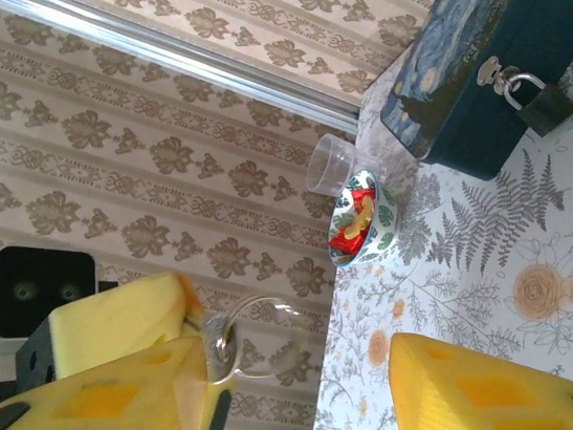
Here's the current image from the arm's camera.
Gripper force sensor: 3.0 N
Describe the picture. Yellow gripper fingers are near a floral-patterned surface with a painted box, a padlock, a clear cup and a patterned bowl holding red and gold items, beside patterned wallpaper.
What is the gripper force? 3.0 N
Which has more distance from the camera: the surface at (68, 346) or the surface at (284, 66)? surface at (284, 66)
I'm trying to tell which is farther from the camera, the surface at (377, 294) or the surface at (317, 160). surface at (317, 160)
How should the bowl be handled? Keep it upright and grip it gently so that its contents don't spill.
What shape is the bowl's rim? The bowl's rim is round.
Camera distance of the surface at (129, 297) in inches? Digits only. 4.6
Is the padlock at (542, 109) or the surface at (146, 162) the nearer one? padlock at (542, 109)
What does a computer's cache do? It keeps frequently used data close at hand so it can be accessed faster.
